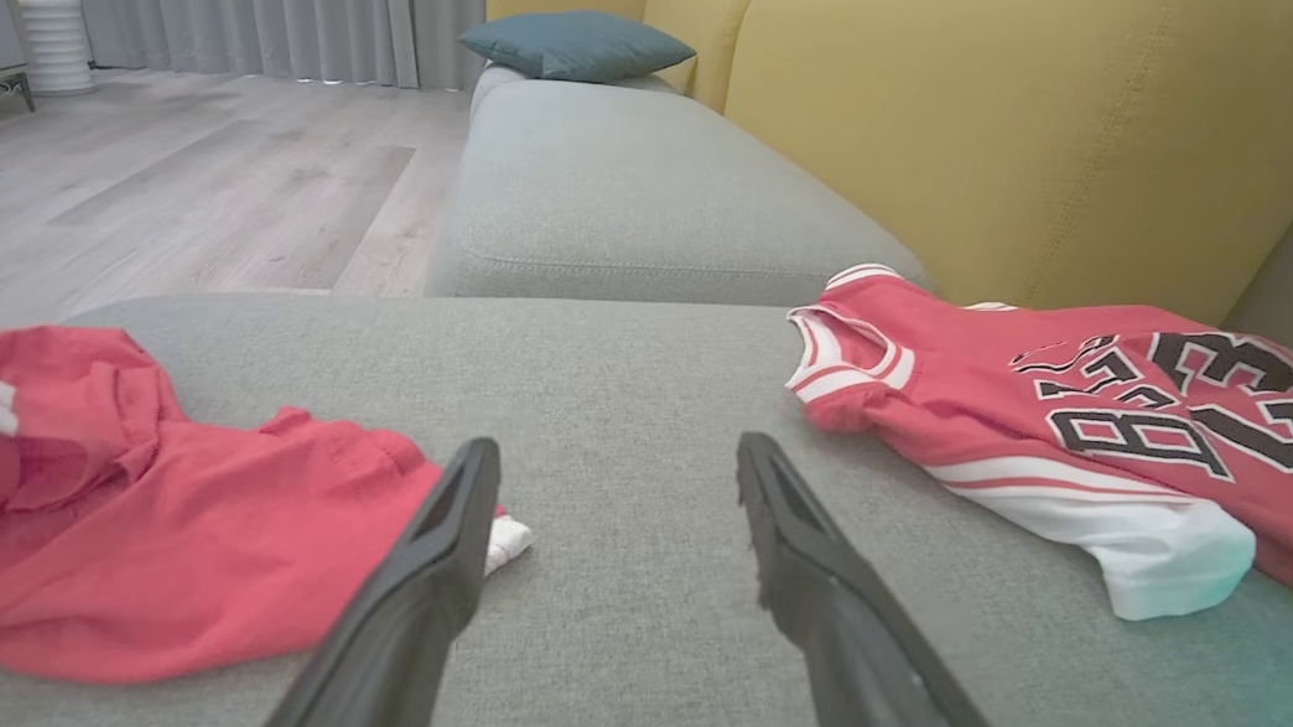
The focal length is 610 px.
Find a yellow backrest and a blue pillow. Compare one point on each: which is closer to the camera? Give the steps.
Yellow backrest: at (1068, 100), depth ≈ 56.3 cm
Blue pillow: at (583, 45), depth ≈ 151.0 cm
Compare the depths: 56.3 < 151.0
Closer: yellow backrest
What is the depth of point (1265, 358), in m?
0.29
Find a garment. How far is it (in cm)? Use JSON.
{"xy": [1140, 429], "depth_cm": 26.0}
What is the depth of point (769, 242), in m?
0.65
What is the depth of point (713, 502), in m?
0.26
